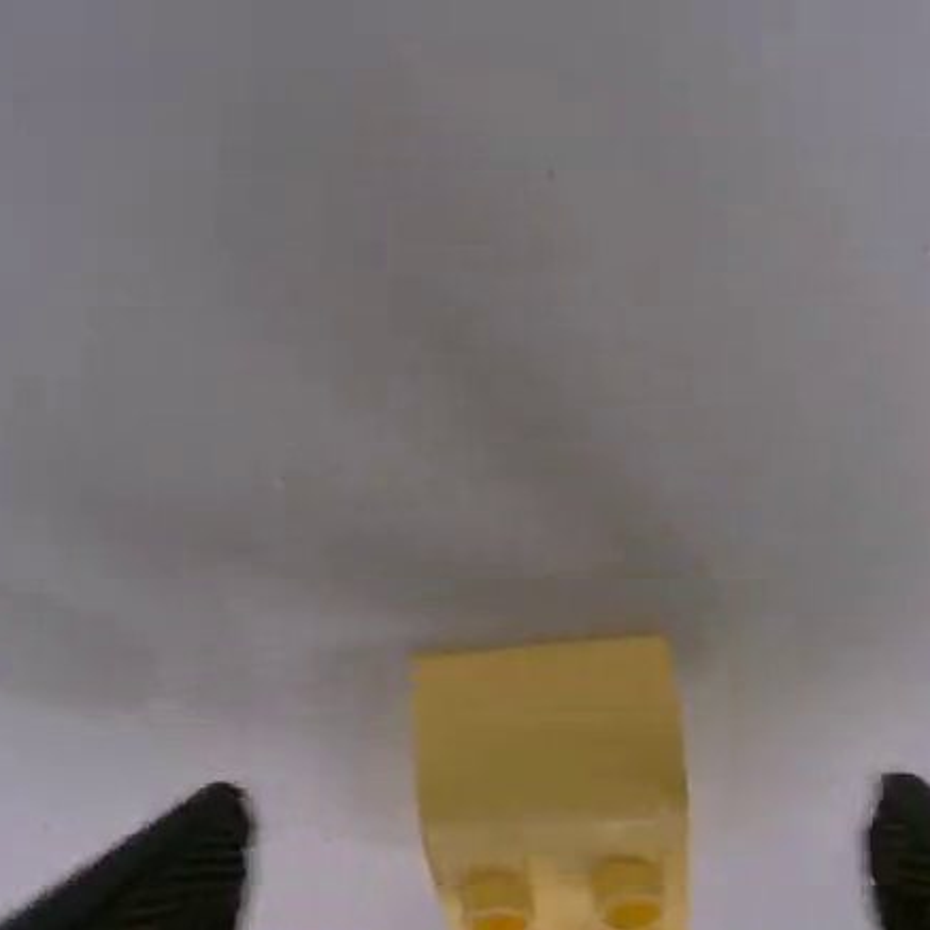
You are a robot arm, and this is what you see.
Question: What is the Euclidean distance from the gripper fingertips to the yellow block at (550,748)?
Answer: 0.4 in

